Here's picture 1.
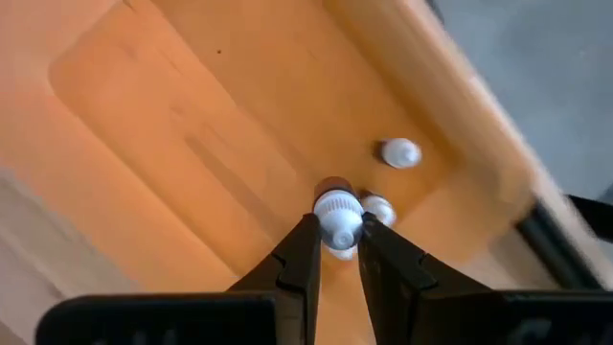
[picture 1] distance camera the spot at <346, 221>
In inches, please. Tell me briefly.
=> Somewhere near 4.0 inches.
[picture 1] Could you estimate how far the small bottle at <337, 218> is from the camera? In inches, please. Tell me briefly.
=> 4.1 inches, roughly.
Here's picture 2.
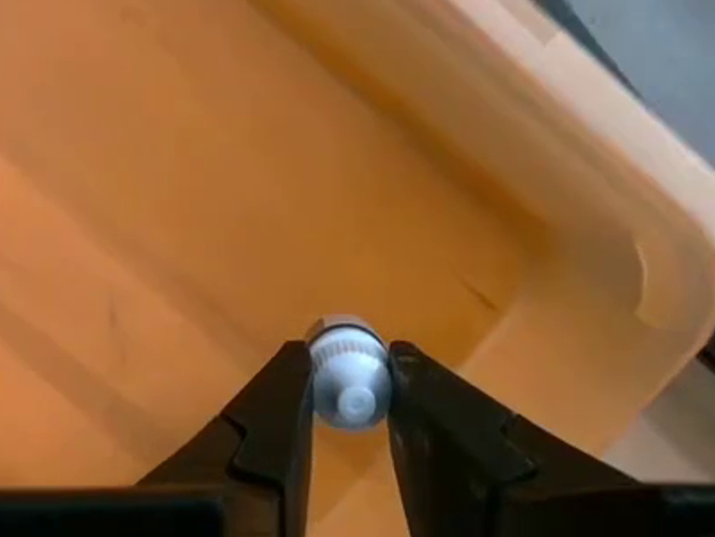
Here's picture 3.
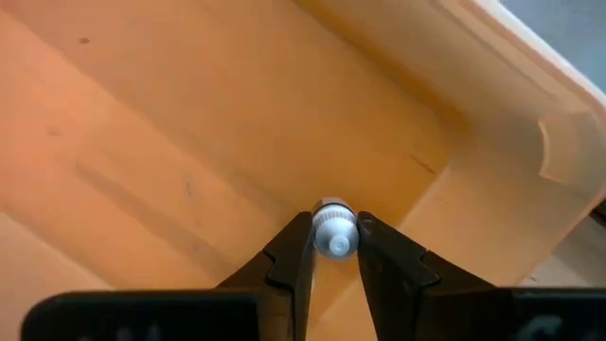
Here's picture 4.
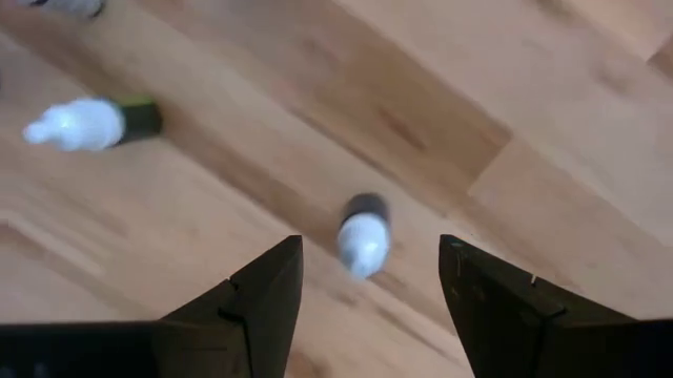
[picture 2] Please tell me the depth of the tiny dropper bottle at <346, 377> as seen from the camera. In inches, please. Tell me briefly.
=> It's 3.8 inches away.
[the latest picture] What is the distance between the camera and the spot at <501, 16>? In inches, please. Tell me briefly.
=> The depth is 4.7 inches.
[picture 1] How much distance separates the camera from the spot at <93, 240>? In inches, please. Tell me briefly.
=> It's roughly 8.4 inches from the lens.
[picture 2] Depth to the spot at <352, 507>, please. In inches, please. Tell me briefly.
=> Maybe 7.1 inches.
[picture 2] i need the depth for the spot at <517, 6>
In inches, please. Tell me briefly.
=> The spot at <517, 6> sits about 6.8 inches away.
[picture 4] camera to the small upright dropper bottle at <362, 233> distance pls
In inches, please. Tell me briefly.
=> About 4.4 inches.
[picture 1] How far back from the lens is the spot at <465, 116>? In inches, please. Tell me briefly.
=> I'd estimate 6.8 inches.
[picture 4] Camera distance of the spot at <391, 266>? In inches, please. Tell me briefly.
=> It's about 6.1 inches away.
